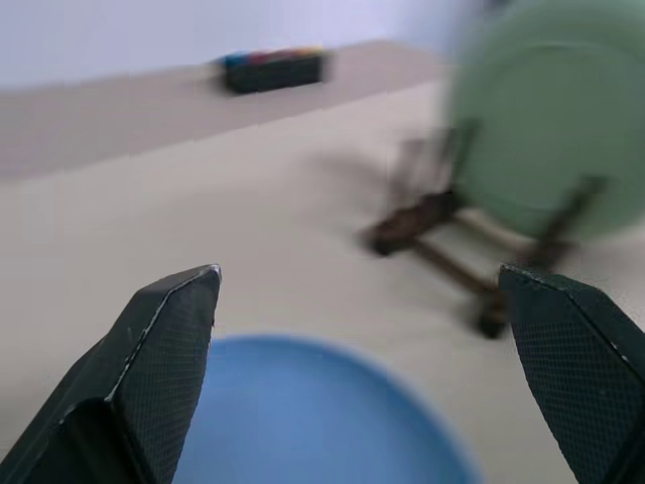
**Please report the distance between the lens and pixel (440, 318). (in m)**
Its depth is about 0.268 m.

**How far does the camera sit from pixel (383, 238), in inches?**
12.4 in from the camera.

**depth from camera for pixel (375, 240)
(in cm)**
Roughly 32.1 cm.

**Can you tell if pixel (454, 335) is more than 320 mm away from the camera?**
nope

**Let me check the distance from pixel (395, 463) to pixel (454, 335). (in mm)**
My estimate is 101 mm.

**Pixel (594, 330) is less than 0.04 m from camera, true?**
nope

